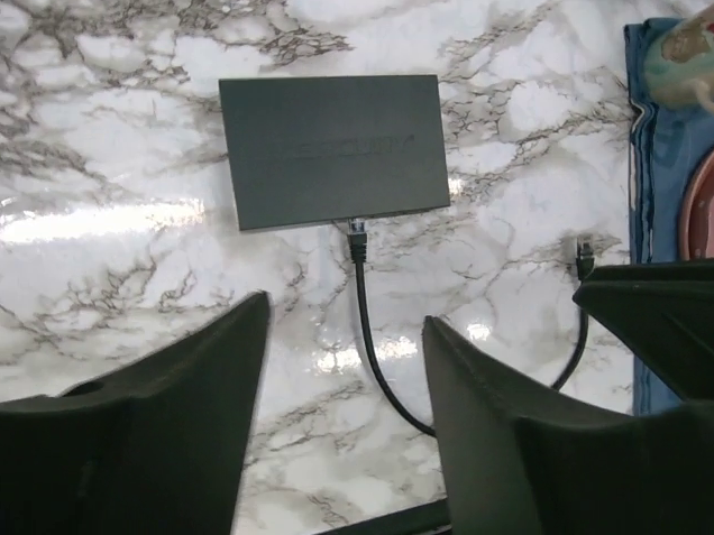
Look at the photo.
**What's the depth of pixel column 296, row 184 in this frame?**
Roughly 30.1 cm from the viewpoint.

**Determine whether pixel column 687, row 315 or pixel column 356, row 121 is closer to the camera.**
Pixel column 687, row 315 is nearer the lens.

**Estimate the distance from the camera to pixel column 494, row 148.**
Somewhere near 37.5 cm.

**Kindly provide the distance between pixel column 356, row 121 and pixel column 296, row 184.**
Around 6.3 cm, point to point.

